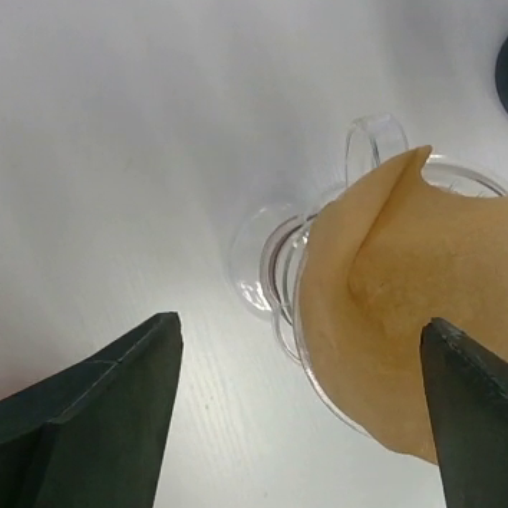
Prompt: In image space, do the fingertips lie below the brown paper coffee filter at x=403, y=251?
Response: Yes.

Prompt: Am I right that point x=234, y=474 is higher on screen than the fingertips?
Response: No.

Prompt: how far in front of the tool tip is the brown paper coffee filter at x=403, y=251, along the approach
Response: About 1.4 in.

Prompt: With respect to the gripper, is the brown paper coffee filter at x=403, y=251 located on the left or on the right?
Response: Right.

